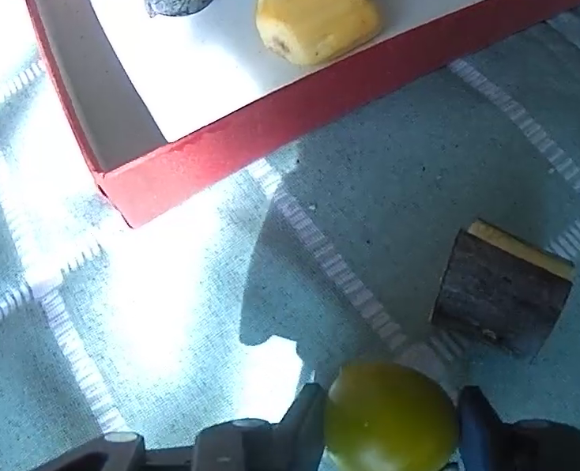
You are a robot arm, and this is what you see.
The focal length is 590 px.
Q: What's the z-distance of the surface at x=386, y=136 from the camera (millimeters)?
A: 211 millimeters from the camera.
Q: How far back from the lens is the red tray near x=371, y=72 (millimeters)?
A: The red tray near x=371, y=72 sits about 201 millimeters away.
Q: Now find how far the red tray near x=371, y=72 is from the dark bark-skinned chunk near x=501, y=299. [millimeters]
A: I'd say 95 millimeters.
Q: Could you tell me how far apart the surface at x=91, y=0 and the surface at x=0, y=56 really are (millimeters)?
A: My estimate is 53 millimeters.
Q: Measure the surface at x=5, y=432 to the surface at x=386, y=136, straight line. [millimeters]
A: Best guess: 171 millimeters.
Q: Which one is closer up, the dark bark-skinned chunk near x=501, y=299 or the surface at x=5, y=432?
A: I'd say the dark bark-skinned chunk near x=501, y=299.
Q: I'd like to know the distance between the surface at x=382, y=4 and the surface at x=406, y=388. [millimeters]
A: Approximately 174 millimeters.
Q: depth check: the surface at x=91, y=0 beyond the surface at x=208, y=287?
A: yes
